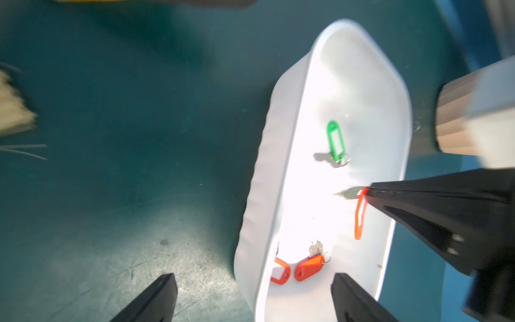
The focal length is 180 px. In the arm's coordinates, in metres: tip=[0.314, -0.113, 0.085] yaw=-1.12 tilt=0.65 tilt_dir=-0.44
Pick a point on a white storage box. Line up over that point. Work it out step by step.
White storage box: at (344, 84)
Going straight down, the gripper lands at: (211, 226)
Offset right in the image ≈ 0.121 m
Offset up in the image ≈ 0.121 m
Image right, in the arm's axes = (cos(yaw), sin(yaw)) = (cos(-1.12), sin(-1.12)) = (0.436, -0.900)
Image up, in the arm's axes = (-sin(yaw), cos(yaw)) = (0.900, 0.436)
Move = offset right * image right + offset up * image up = 0.121 * (0.436, -0.900) + 0.121 * (0.900, 0.436) = (0.162, -0.056) m
Goal = tip + move = (0.314, -0.113) + (0.162, -0.056) = (0.476, -0.169) m
Distance to move = sqrt(0.162^2 + (-0.056)^2) = 0.171 m
Lined up before the move (within 0.02 m)? 0.171 >= 0.02, so no
